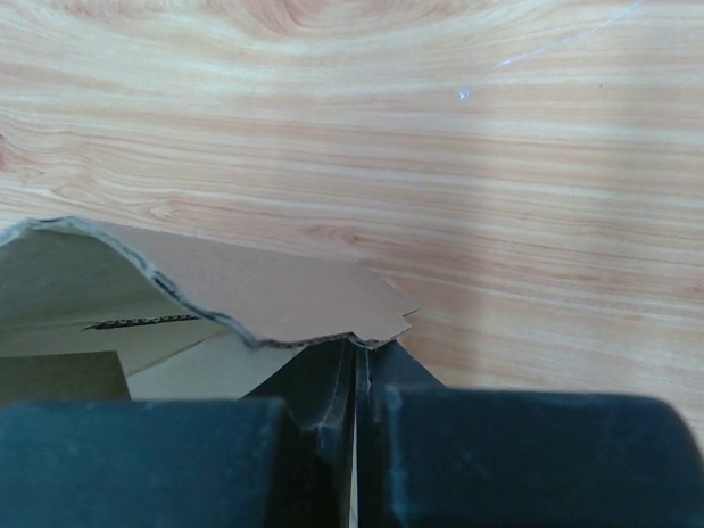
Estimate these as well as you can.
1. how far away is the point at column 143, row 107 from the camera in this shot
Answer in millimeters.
approximately 217 millimeters
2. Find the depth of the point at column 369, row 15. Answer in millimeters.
approximately 192 millimeters
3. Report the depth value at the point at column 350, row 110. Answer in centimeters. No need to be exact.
approximately 19 centimeters
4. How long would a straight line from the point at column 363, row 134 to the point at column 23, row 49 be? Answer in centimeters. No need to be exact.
approximately 18 centimeters
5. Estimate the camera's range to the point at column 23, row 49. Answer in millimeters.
approximately 238 millimeters
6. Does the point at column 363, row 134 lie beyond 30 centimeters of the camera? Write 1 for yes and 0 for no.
0
